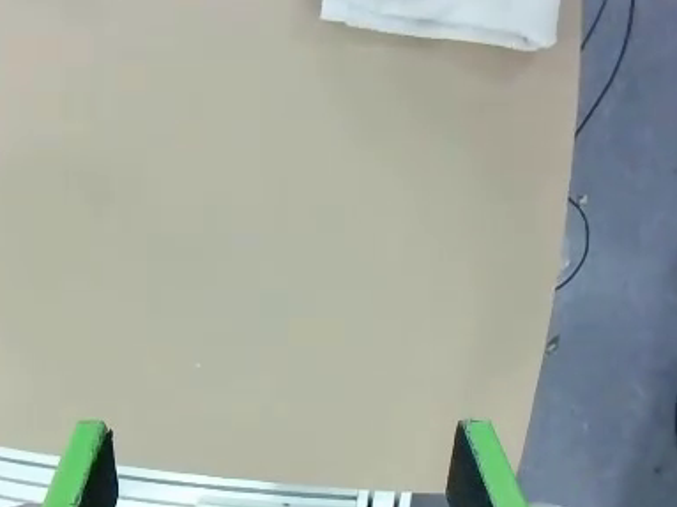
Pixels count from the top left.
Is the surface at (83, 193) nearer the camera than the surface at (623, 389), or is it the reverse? The surface at (83, 193).
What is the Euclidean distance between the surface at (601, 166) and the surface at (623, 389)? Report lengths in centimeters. Roughly 55.6 cm.
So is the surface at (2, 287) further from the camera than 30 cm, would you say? Yes.
